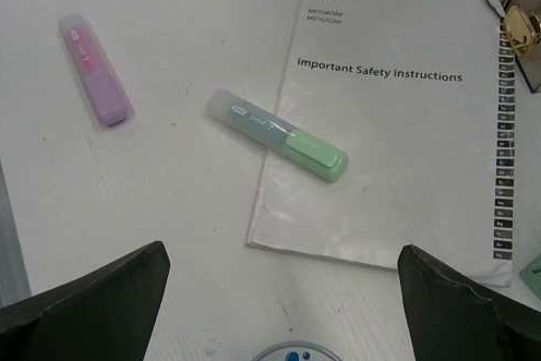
Operator: Which way in the image, up or down, should the robot move the white instruction booklet to put it at the pink highlighter at column 96, row 69?
Robot: Up.
Operator: How far should the green highlighter at column 278, row 134 move left/right, up/down and forward/back, in the camera's frame, to reach where the pink highlighter at column 96, row 69 is?
Robot: 14.9 cm to the left, then 5.8 cm up, then 2.8 cm forward.
Operator: To get to the white instruction booklet, must the pink highlighter at column 96, row 69 move right or left in the picture?
Robot: Right.
Operator: Along the gripper's pointing axis, does a displacement of 9 cm leave the fingertips short of the plane level with the white instruction booklet?
Robot: Yep.
